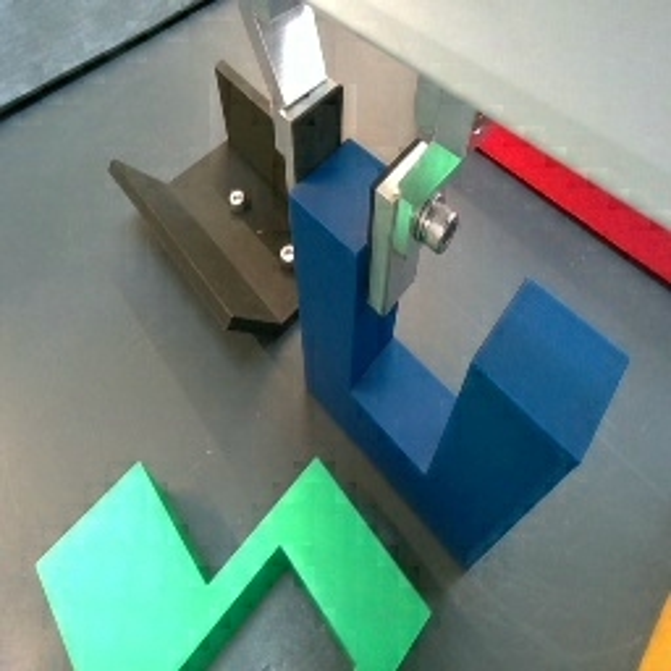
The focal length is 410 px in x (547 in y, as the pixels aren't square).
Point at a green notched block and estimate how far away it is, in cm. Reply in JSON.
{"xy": [124, 588], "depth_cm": 14.9}
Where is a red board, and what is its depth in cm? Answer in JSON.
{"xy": [640, 239], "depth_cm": 23.6}
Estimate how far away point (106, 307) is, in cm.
24.0
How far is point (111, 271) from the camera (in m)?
0.252
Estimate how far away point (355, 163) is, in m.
0.145
